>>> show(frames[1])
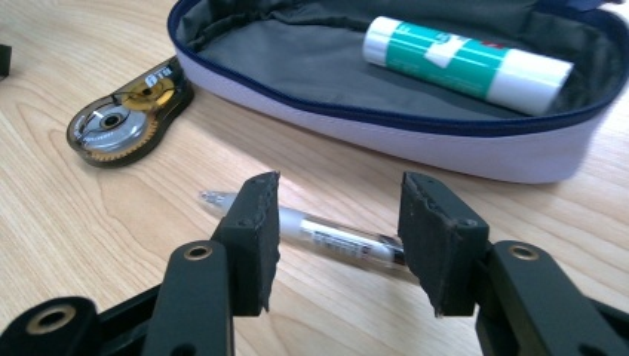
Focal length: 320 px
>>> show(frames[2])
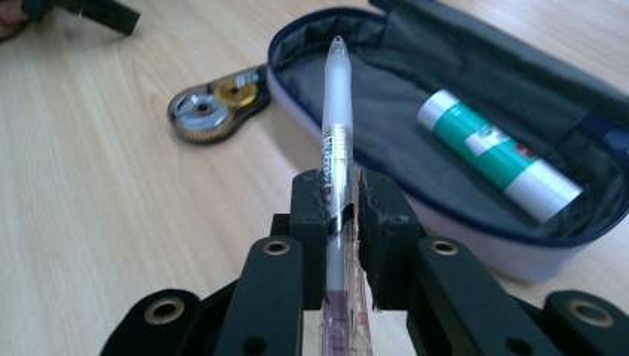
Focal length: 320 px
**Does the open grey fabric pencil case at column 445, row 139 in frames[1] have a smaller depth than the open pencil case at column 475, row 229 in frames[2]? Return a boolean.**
true

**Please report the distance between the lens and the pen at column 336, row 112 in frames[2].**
about 12.7 centimetres

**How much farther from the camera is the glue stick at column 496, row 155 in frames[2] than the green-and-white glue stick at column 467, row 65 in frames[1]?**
2.8 centimetres

